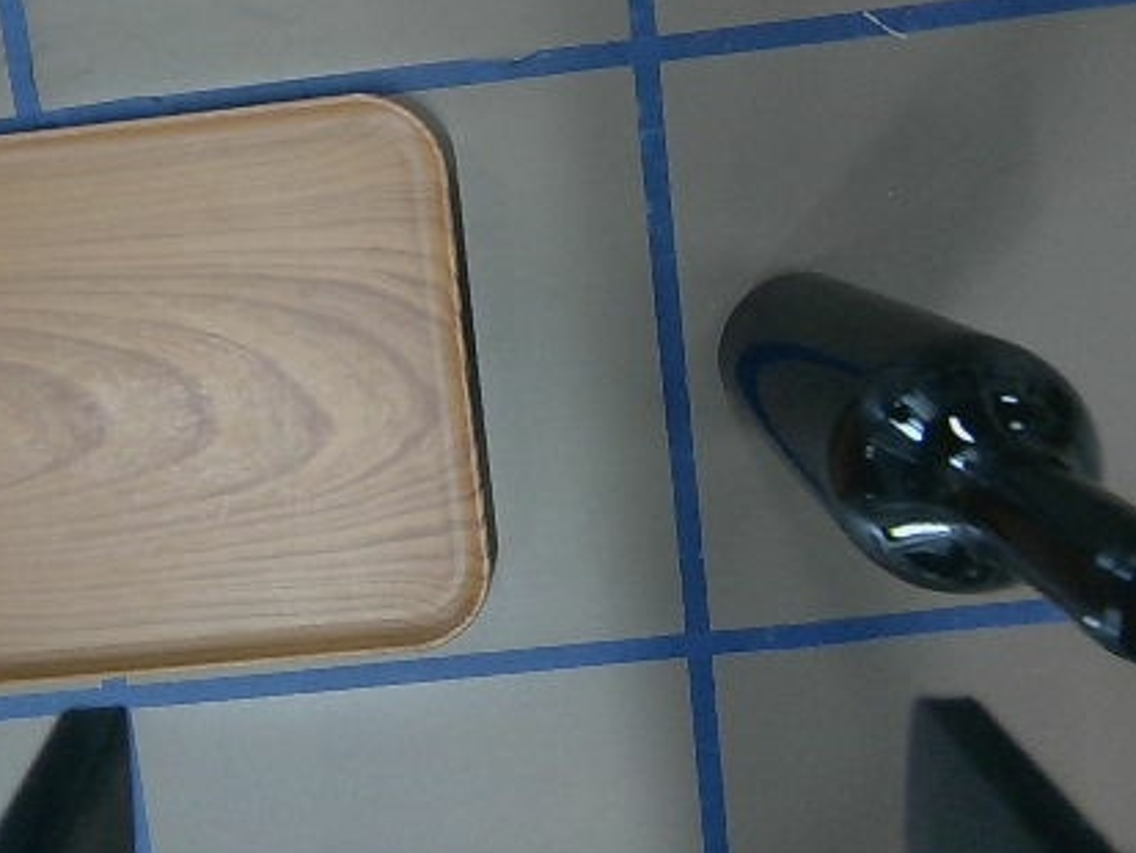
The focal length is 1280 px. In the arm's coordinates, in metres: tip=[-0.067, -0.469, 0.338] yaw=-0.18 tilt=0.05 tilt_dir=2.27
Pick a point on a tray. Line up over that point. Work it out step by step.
Tray: at (89, 397)
Spot straight below the gripper: (484, 348)
Offset right in the picture ≈ -0.161 m
Offset up in the picture ≈ -0.017 m
Picture right, in the arm's axes = (cos(yaw), sin(yaw)) = (cos(-0.18), sin(-0.18)) = (0.984, -0.179)
Picture up, in the arm's axes = (-sin(yaw), cos(yaw)) = (0.179, 0.984)
Move = offset right * picture right + offset up * picture up = -0.161 * (0.984, -0.179) + (-0.017) * (0.179, 0.984) = (-0.161, 0.012) m
Target = tip + move = (-0.067, -0.469) + (-0.161, 0.012) = (-0.228, -0.457) m
Distance to move = sqrt((-0.161)^2 + 0.012^2) = 0.161 m
Lined up before the move (within 0.02 m)? 0.161 >= 0.02, so no
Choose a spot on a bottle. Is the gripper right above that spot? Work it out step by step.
Bottle: at (917, 438)
Spot straight below the gripper: (484, 348)
Offset right in the picture ≈ 0.111 m
Offset up in the picture ≈ -0.002 m
Picture right, in the arm's axes = (cos(yaw), sin(yaw)) = (cos(-0.18), sin(-0.18)) = (0.984, -0.179)
Picture up, in the arm's axes = (-sin(yaw), cos(yaw)) = (0.179, 0.984)
Move = offset right * picture right + offset up * picture up = 0.111 * (0.984, -0.179) + (-0.002) * (0.179, 0.984) = (0.109, -0.022) m
Target = tip + move = (-0.067, -0.469) + (0.109, -0.022) = (0.042, -0.491) m
Distance to move = sqrt(0.109^2 + (-0.022)^2) = 0.111 m
Lined up (within 0.02 m)? 0.111 >= 0.02, so no
